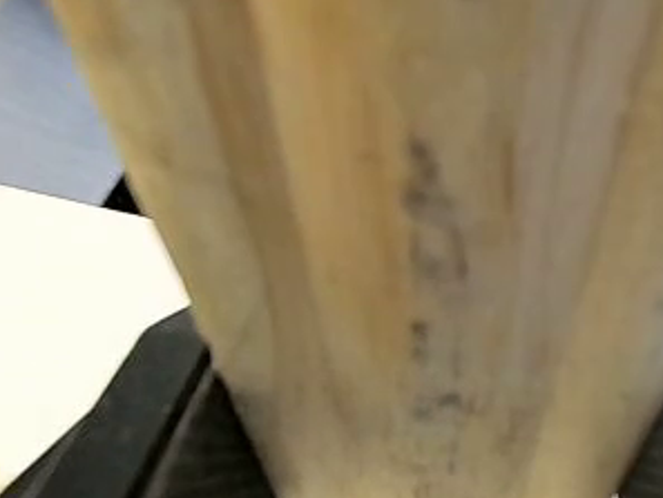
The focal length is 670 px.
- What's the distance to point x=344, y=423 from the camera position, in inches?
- About 2.5 in.
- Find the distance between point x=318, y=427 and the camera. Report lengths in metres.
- About 0.066 m.
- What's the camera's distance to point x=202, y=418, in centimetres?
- About 6.7 cm.
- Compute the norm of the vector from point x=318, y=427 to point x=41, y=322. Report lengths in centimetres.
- About 52.2 cm.
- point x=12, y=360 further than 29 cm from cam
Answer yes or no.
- Yes.
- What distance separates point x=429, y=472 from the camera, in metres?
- About 0.067 m.
